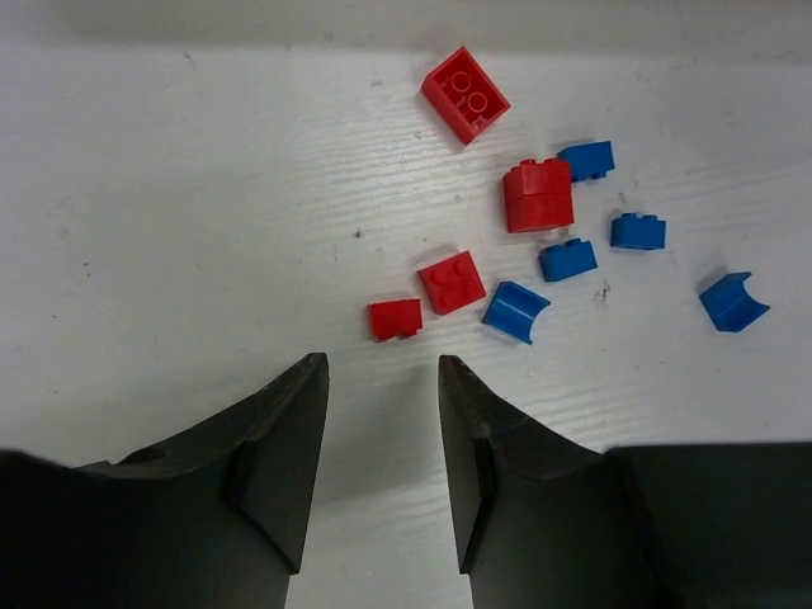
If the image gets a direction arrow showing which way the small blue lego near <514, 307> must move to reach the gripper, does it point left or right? left
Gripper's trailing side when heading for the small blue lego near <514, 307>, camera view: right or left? left
